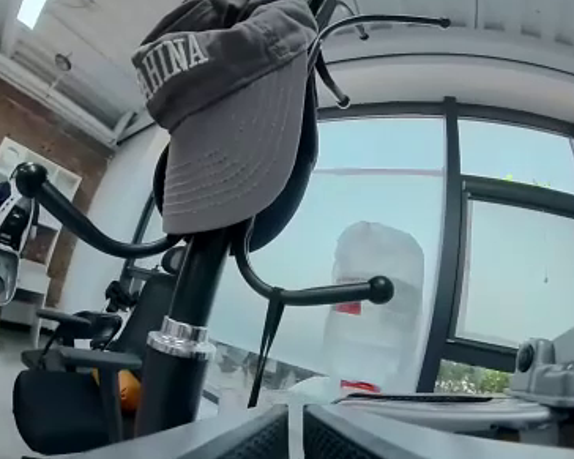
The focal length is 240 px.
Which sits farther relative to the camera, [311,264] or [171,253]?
[311,264]

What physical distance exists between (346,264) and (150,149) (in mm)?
2374

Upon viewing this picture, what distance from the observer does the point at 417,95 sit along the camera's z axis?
4.697 feet

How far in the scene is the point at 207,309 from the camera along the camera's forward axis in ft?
0.54

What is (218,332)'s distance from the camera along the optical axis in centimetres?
140.8

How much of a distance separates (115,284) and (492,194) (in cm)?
271.9

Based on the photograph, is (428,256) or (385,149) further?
(385,149)

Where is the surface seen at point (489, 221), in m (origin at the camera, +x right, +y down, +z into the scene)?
(1.000, -0.093, 0.982)

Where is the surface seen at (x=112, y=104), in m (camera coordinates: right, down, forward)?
(-2.078, -1.620, 2.520)

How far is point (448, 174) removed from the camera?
1.14 m

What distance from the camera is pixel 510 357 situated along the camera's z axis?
2.220 feet

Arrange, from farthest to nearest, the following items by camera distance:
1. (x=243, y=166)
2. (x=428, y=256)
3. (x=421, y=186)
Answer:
(x=421, y=186), (x=428, y=256), (x=243, y=166)

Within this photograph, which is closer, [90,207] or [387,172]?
[387,172]

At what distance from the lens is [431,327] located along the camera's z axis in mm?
856

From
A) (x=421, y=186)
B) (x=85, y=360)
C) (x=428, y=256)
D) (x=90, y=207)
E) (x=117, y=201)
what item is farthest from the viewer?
(x=90, y=207)

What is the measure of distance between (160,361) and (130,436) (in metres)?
0.79

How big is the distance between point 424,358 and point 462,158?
1.10 m

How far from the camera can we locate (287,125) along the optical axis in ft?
0.51

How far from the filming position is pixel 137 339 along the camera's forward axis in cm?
83.6

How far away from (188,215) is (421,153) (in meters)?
1.53

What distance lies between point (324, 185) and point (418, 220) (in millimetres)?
628

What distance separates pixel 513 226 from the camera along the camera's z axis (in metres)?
0.92

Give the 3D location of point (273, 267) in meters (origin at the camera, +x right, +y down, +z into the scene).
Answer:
(-0.083, 0.227, 1.430)
